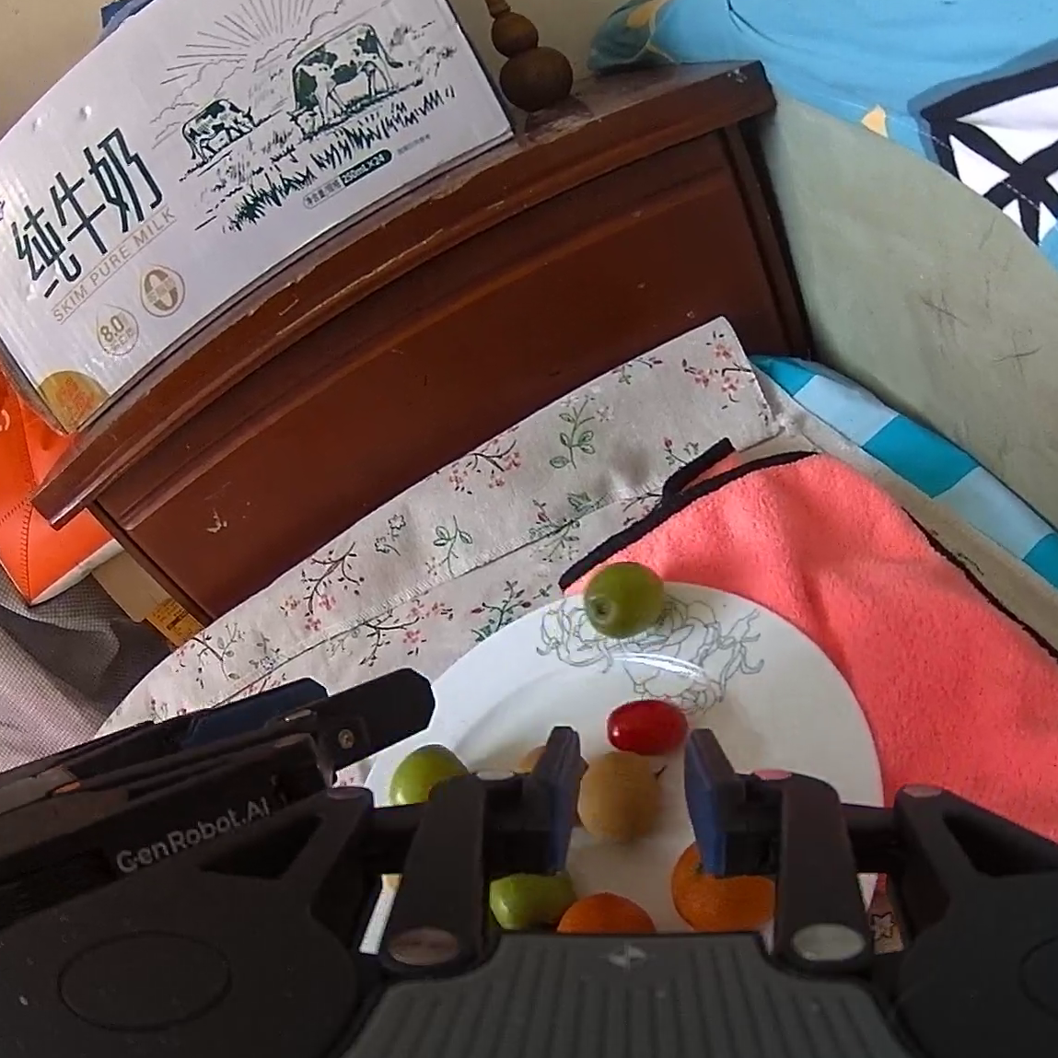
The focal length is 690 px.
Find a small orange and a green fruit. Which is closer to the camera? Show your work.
Small orange: at (596, 913), depth ~ 17.4 cm
Green fruit: at (622, 598), depth ~ 24.6 cm
Depths: 17.4 < 24.6
Closer: small orange
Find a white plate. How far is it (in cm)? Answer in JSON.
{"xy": [744, 677], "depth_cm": 23.3}
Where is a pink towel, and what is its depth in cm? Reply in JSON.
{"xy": [969, 705], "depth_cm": 18.7}
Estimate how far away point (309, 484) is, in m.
0.37
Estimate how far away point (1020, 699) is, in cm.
17.8
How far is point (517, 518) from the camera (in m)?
0.36
